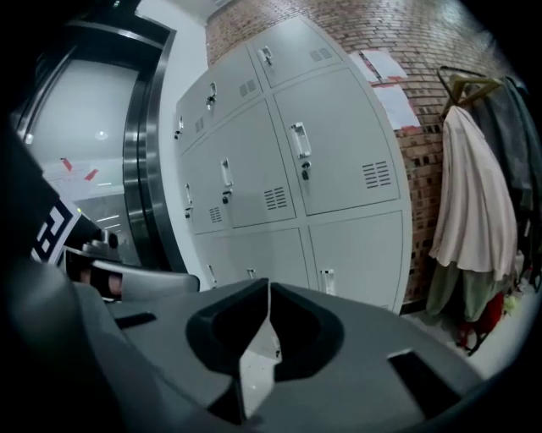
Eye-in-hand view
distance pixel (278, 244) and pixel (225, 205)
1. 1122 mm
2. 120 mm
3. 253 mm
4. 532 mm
3

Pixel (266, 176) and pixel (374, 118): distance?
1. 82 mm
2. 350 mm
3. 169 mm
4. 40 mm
2

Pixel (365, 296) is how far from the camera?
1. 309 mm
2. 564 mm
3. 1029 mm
1

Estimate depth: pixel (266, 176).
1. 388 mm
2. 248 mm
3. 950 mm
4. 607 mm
1

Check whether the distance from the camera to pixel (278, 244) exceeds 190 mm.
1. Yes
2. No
1

